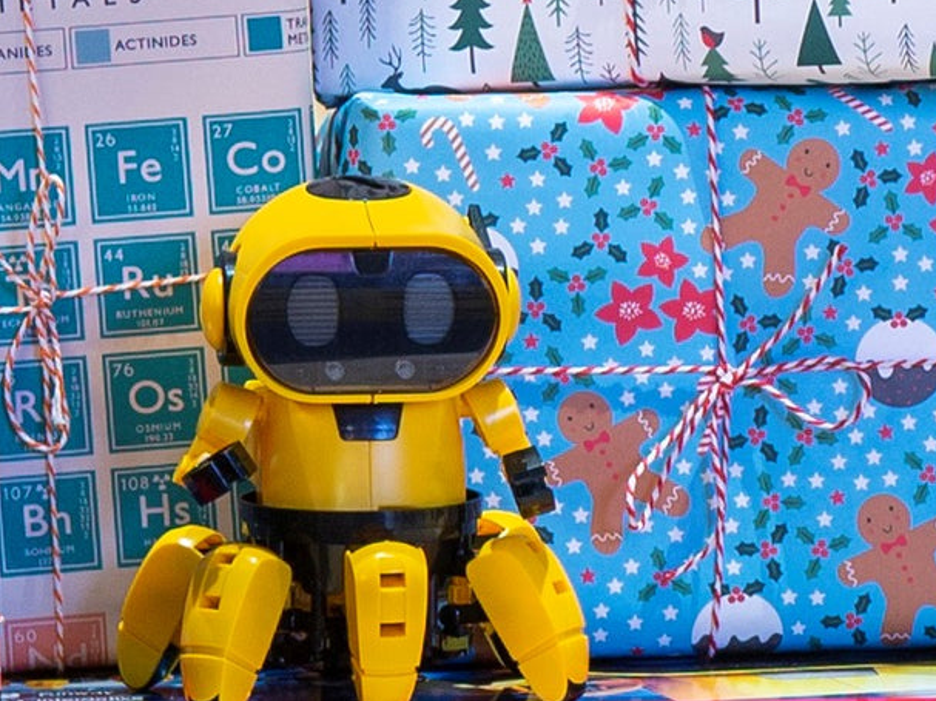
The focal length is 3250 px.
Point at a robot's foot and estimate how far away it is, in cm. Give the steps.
Position in the image: (159, 603)
Opposite edges: (127, 686), (190, 526)
Size in pixels = √((190 − 127)² + (686 − 526)²) = 172 px
True size ≈ 4.8 cm
Depth = focal length × true size / size in pixels = 3250 × 4.8 / 172 = 90.7 cm
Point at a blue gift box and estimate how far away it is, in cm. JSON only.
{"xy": [805, 347], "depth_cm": 93.2}
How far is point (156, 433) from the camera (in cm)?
93.2
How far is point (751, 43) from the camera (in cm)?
93.4
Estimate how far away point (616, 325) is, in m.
0.929
